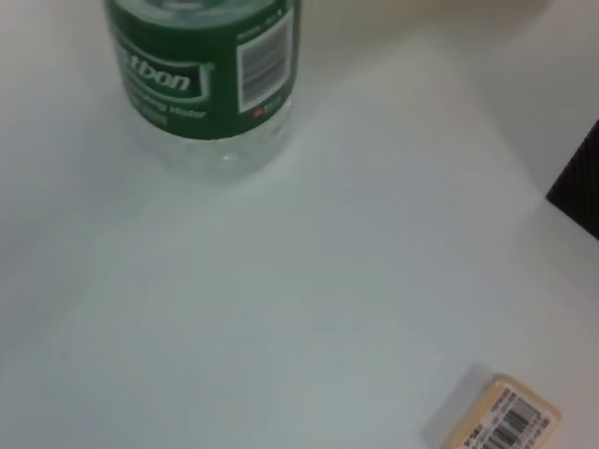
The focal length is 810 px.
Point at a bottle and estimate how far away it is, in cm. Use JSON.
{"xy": [200, 74], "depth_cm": 23.3}
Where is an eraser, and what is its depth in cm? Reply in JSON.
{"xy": [501, 434], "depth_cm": 24.7}
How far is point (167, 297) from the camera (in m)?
0.276
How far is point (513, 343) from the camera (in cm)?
26.5
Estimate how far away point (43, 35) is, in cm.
31.7
